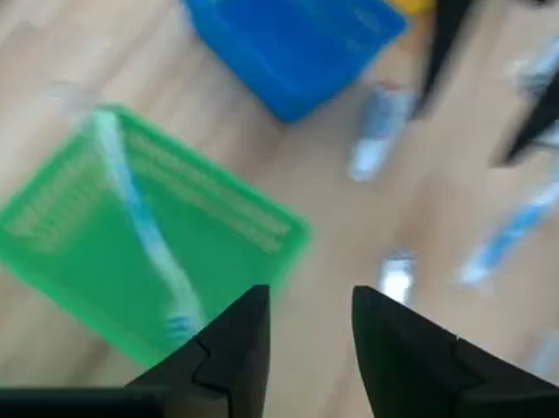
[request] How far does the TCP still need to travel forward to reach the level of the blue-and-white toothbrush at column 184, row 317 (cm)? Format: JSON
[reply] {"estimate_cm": 12.4}
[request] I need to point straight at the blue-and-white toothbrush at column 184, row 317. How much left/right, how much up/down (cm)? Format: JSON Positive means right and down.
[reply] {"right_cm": -6.4, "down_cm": 7.7}
